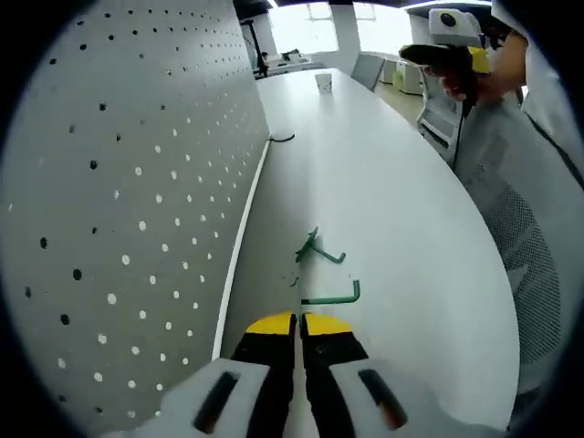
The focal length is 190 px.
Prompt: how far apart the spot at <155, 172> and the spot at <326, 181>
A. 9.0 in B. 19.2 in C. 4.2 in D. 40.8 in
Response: A

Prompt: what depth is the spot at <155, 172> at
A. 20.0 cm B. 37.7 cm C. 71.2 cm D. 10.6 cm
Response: D

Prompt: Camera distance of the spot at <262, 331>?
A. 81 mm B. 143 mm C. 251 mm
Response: A

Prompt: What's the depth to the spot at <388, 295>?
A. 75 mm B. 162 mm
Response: B

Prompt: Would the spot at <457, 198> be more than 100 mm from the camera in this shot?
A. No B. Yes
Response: B

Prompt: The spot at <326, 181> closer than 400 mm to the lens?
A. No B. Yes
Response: B

